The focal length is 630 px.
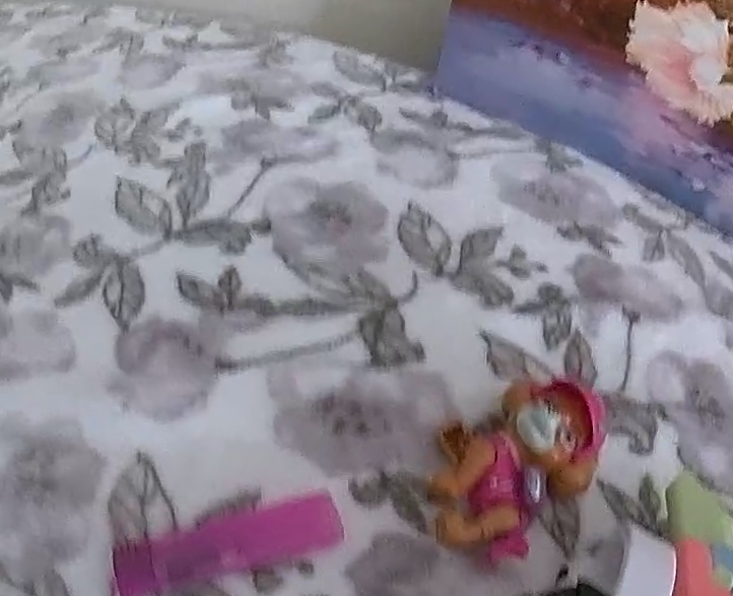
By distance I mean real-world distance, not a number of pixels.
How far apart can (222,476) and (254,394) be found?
0.123ft

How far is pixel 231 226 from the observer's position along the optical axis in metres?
0.313

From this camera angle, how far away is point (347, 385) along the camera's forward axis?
0.248 metres

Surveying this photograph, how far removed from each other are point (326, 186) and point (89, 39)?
30.3 cm

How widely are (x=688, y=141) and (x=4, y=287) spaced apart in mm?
402

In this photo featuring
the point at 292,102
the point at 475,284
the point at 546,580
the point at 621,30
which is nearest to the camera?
the point at 546,580

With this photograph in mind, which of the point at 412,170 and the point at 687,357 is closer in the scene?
the point at 687,357

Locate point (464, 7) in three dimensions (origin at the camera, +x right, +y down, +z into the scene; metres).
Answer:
(0.068, -0.198, 0.384)

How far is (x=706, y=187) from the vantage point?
0.364 m

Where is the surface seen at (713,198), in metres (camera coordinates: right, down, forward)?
(0.225, -0.079, 0.364)

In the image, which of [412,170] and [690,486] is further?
[412,170]

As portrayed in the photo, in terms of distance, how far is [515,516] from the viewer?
0.657ft

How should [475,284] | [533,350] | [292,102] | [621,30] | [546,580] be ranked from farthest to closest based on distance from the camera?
1. [292,102]
2. [621,30]
3. [475,284]
4. [533,350]
5. [546,580]

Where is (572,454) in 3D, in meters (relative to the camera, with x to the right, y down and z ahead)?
(0.076, 0.054, 0.215)

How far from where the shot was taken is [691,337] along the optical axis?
298mm

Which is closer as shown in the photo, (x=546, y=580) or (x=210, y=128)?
(x=546, y=580)

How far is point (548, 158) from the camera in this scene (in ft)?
1.267

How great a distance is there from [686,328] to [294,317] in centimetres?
20.3

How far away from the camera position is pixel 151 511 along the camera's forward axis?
0.679ft

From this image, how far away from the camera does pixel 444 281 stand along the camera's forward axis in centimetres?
30.0

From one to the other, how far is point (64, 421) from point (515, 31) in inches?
13.73

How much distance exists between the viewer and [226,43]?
1.517ft

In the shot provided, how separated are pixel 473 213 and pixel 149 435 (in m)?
0.205
